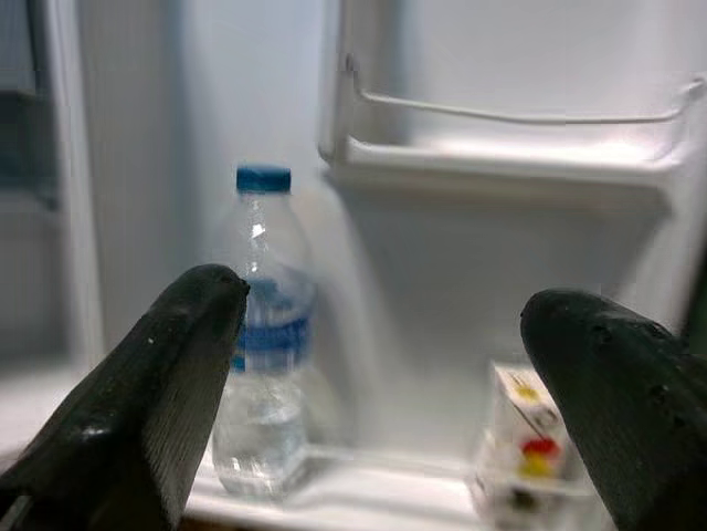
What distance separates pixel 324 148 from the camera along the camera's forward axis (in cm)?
26.4

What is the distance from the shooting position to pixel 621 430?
71mm

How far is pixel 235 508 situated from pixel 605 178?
0.298 m

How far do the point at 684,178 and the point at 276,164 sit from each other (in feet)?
0.736

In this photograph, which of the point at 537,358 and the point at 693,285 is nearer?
the point at 537,358

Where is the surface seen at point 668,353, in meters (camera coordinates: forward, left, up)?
(0.067, -0.048, -0.014)

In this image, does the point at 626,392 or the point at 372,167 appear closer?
the point at 626,392

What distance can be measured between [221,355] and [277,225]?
0.650 ft

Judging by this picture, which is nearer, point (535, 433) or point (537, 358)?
point (537, 358)

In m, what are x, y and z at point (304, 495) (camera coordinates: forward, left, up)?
(0.303, 0.034, -0.159)

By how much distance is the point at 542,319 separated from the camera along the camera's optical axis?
94 mm

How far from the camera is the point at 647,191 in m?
0.239

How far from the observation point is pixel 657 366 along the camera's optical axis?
2.59 inches

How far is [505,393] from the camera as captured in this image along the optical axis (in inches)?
11.38

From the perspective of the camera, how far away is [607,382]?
7.4 centimetres

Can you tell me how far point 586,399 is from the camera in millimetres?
80

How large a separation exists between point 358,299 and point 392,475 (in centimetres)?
13.0

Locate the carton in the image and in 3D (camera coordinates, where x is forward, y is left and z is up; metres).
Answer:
[519,454], at (0.284, -0.106, -0.123)
